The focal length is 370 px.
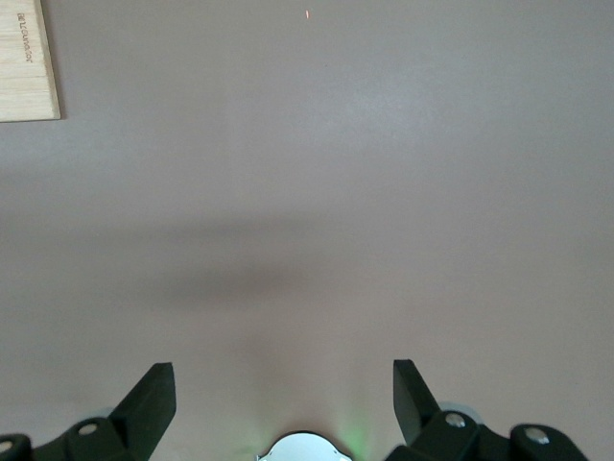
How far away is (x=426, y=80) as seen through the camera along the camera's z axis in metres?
0.580

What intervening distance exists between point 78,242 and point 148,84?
0.992 ft

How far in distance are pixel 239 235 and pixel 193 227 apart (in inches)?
3.19

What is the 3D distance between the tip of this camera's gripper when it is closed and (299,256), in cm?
48.1

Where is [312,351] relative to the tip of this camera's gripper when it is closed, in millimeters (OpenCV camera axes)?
(16, 158, 515)

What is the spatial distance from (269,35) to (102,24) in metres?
0.266

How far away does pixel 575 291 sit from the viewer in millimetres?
639

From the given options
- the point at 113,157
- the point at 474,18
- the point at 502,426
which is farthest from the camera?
the point at 502,426

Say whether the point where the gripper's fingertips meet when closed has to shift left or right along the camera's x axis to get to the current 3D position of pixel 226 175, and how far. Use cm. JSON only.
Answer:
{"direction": "left", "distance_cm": 12.7}

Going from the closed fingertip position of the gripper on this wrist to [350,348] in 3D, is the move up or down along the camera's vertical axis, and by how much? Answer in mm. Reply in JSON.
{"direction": "down", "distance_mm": 151}

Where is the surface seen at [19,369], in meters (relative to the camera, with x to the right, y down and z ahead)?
(-0.558, 0.264, 0.709)

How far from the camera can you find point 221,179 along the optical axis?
0.623m

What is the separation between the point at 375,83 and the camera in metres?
0.583

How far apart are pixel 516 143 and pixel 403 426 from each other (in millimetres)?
591

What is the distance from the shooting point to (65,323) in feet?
2.251

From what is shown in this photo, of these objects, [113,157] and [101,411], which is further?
[101,411]

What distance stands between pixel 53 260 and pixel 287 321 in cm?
43.5

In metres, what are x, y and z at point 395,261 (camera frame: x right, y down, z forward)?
(0.149, 0.051, 0.640)

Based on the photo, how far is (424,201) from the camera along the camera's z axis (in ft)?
2.027

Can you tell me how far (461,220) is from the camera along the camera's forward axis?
0.622 m

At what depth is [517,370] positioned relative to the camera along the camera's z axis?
2.205ft

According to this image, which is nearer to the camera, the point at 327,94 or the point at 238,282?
the point at 327,94

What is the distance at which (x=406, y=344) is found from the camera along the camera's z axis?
670 mm

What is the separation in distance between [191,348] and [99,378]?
0.198 meters

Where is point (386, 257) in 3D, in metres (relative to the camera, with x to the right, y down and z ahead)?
(0.132, 0.044, 0.640)

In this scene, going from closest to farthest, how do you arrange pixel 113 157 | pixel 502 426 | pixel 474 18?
1. pixel 474 18
2. pixel 113 157
3. pixel 502 426

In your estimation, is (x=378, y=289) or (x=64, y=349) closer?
(x=378, y=289)
